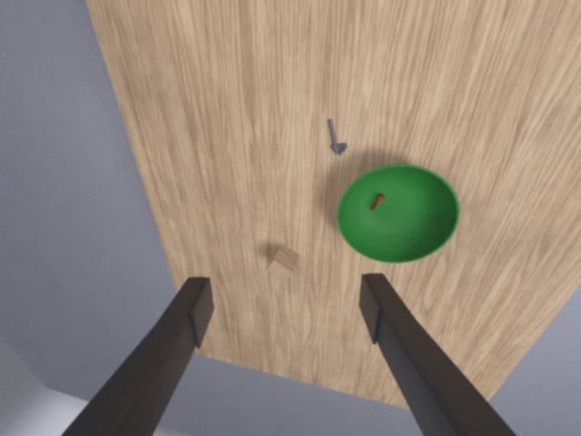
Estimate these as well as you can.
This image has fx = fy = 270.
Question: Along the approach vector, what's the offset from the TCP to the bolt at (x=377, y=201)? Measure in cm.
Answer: about 26.2 centimeters

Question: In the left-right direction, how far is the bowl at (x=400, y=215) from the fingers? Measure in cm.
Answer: 17.0 centimeters to the right

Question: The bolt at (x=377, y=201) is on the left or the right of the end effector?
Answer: right

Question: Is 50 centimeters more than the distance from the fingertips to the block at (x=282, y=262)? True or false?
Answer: true

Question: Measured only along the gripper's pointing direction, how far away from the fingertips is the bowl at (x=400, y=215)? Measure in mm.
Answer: about 264 millimeters

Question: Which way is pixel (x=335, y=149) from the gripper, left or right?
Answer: right

